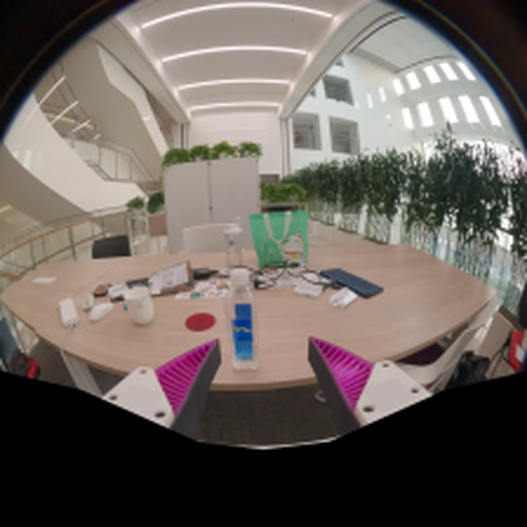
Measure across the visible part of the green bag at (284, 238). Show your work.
True span ≈ 24.3 cm
Endpoints: (256, 241), (307, 237)
Span in pixels = sqrt((307 - 256)^2 + (241 - 237)^2) = 51 px
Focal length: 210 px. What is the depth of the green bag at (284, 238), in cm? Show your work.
Depth = focal length * true span / span in pixels = 210 * 24.3 / 51 = 100.1 cm
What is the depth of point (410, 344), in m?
0.385
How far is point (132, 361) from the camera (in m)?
0.365
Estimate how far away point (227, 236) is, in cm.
91.7
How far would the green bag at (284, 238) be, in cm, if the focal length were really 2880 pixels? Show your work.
Depth = focal length * true span / span in pixels = 2880 * 24.3 / 51 = 1372.2 cm
